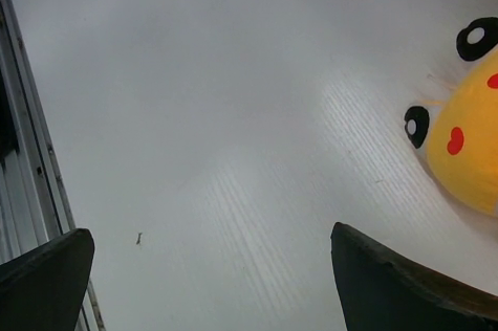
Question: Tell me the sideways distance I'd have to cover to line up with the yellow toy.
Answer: Close to 14.2cm right.

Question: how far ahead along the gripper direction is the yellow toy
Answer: Estimated 7.1cm.

